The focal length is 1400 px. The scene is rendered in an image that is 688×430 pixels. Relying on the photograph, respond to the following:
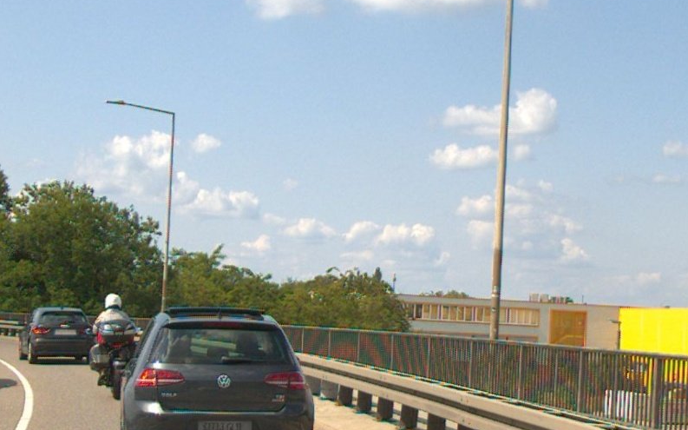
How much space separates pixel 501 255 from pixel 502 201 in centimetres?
86

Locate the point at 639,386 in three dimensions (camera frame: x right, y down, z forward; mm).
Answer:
(3574, 1975, 17038)

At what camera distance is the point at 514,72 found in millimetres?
24032

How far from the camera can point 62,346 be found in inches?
1367

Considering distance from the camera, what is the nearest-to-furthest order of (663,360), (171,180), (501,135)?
(663,360) → (501,135) → (171,180)

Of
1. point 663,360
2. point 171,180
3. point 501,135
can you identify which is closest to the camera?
point 663,360

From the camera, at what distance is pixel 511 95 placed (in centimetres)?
2396

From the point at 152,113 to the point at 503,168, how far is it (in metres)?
30.5

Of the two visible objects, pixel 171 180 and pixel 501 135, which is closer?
pixel 501 135

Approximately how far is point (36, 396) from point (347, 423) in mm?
7517

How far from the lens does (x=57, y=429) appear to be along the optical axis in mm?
17439

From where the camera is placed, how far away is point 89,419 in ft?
62.1

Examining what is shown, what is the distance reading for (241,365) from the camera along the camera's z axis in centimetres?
1172

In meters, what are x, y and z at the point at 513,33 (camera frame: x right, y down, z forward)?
(2.84, -2.90, 24.00)

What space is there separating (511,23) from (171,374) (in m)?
13.7

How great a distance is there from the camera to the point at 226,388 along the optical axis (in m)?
11.7

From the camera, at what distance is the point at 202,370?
38.2ft

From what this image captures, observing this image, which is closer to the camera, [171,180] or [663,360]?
[663,360]

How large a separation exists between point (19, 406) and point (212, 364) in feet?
33.9

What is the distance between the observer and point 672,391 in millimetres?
15930

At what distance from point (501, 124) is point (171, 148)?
100 feet

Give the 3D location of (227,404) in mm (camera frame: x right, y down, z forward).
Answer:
(-973, 1504, 11625)

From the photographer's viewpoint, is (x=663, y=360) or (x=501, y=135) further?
(x=501, y=135)
